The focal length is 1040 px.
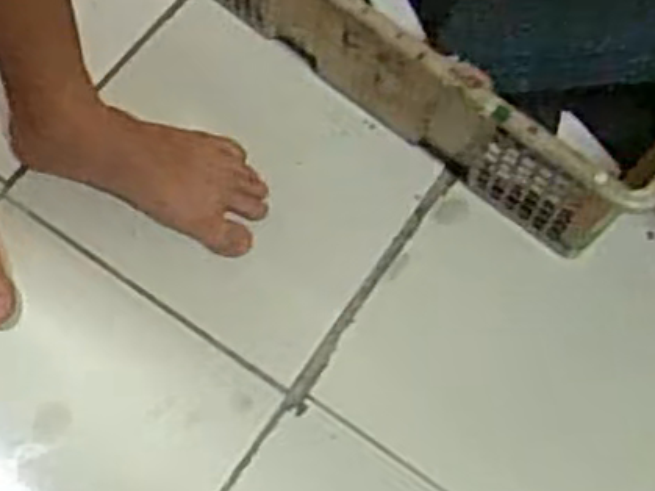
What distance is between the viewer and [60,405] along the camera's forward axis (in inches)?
32.03

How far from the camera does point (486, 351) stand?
3.870 ft

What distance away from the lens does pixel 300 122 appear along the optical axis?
93.5cm

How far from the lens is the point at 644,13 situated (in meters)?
0.864

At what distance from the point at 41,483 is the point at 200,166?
27.9 cm

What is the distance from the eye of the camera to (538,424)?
1.059 meters

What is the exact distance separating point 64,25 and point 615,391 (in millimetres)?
631

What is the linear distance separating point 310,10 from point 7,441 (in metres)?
0.415

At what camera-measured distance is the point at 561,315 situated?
116.1 cm

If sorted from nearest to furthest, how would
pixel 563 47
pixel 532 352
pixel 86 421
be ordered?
pixel 86 421 < pixel 563 47 < pixel 532 352

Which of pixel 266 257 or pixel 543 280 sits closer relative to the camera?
pixel 266 257

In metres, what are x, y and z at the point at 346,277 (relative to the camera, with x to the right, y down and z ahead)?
(0.015, 0.026, 0.887)

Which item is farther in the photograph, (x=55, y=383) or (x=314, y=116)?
(x=314, y=116)

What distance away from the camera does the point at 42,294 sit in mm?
843

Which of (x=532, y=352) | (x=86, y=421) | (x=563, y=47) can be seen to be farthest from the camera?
(x=532, y=352)

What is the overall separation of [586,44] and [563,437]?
1.239 ft

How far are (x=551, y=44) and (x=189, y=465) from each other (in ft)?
1.531

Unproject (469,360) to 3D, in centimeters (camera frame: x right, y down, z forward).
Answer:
(15.6, 12.5, 117.7)

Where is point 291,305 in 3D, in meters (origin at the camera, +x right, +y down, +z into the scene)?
(-0.030, 0.049, 0.868)

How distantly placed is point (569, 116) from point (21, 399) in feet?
1.702

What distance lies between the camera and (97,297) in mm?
843

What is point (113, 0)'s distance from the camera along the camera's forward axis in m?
0.993

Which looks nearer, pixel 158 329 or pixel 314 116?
pixel 158 329
